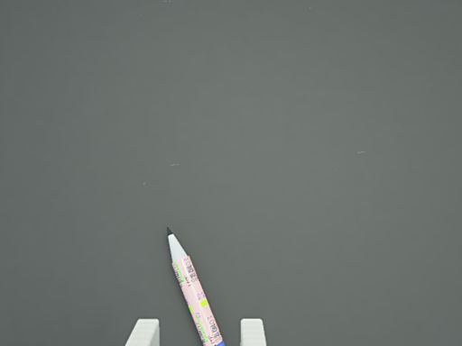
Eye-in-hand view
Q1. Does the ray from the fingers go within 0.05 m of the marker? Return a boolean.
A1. false

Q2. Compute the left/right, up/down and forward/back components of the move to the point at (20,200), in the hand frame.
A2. Approximately 0.200 m left, 0.001 m up and 0.236 m forward.

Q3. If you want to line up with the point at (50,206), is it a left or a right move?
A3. For the point at (50,206), it's left.

